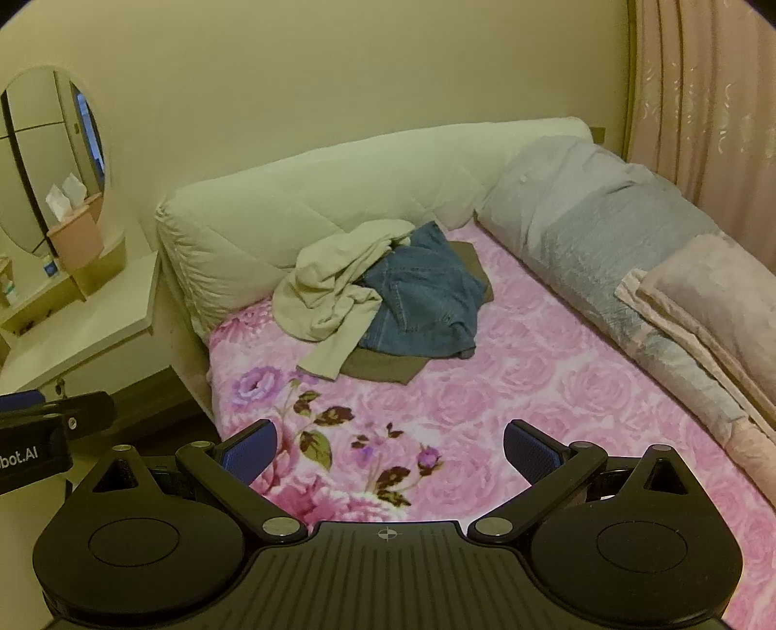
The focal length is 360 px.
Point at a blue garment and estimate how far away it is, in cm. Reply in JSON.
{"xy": [432, 300], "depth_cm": 57.5}
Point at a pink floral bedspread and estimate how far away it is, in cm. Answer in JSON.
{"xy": [362, 451], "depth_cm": 44.8}
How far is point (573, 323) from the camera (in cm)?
56.2
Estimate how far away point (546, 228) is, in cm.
63.6
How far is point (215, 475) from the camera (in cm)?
7.3
